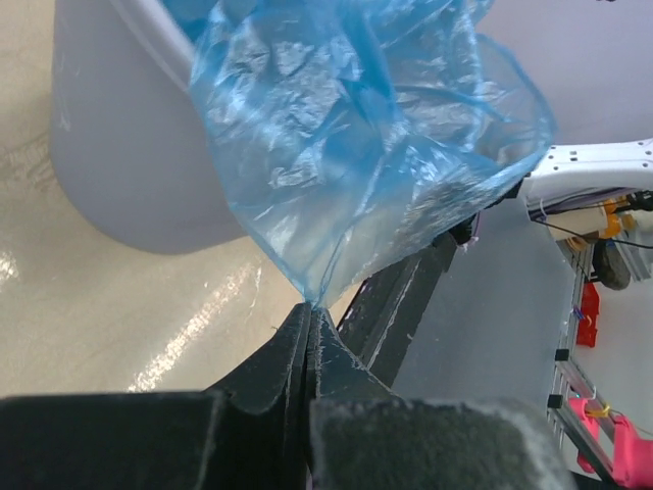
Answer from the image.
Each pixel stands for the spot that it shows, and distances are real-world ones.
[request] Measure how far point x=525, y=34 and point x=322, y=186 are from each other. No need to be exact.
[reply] Approximately 31 inches
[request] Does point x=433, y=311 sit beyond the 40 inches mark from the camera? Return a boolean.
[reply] False
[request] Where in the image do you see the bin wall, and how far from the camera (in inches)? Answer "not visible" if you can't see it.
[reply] x=112, y=153, 9 inches
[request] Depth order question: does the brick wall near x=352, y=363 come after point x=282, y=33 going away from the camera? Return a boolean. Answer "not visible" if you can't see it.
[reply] not visible
